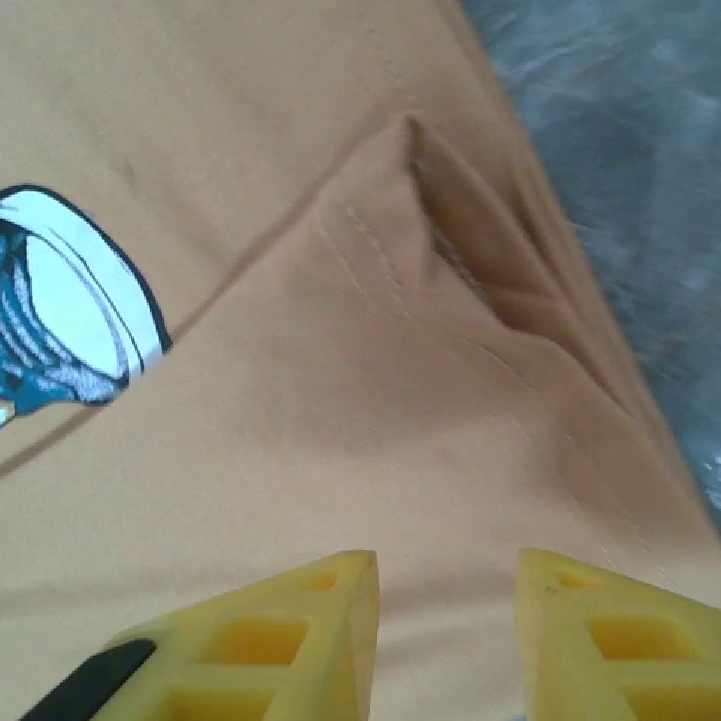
For alignment with the cloth at [335, 377], how should the TCP move sideways and vertically in the tool frame?
(A) left 2 centimeters; up 2 centimeters
(B) right 2 centimeters; up 2 centimeters
=> A
How far forward, along the gripper's axis, is the cloth at [335, 377] from the tips of the jaws?
(A) 4 centimeters
(B) 2 centimeters
=> A
